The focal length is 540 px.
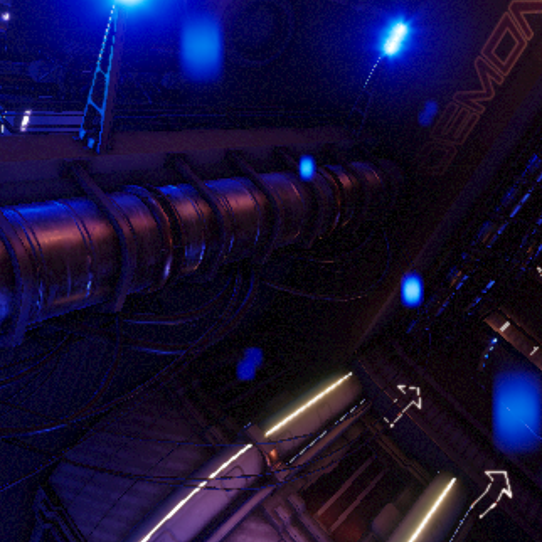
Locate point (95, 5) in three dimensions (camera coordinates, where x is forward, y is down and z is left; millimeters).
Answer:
(14680, -7156, 4607)

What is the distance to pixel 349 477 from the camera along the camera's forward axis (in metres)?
17.3

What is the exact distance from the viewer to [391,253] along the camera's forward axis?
15.3 m

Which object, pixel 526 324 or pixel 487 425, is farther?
pixel 526 324

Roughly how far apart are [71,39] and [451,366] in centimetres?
1751

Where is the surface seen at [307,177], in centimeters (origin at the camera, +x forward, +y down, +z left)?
(1214, -216, -88)

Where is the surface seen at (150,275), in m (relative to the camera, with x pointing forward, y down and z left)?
(9.32, 0.02, 1.90)

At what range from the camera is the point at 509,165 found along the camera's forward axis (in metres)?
16.1

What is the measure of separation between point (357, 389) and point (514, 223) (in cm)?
790

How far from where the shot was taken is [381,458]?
1817 cm

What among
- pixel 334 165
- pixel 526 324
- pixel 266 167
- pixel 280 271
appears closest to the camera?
pixel 266 167

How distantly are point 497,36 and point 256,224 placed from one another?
27.3 ft

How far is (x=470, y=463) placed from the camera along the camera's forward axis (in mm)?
17592

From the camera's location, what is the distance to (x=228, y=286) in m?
11.5

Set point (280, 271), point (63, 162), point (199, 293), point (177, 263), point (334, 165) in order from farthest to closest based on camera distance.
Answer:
point (280, 271) > point (199, 293) > point (334, 165) > point (177, 263) > point (63, 162)

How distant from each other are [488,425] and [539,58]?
43.9 ft

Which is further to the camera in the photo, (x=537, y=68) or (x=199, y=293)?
(x=199, y=293)

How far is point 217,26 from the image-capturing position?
15805 mm

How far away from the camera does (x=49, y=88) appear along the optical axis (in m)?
18.8

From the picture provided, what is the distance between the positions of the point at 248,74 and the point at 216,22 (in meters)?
3.83

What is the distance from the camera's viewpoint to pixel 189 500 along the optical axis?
14.3 meters

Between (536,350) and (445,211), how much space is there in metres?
13.4

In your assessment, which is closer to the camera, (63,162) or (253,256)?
(63,162)
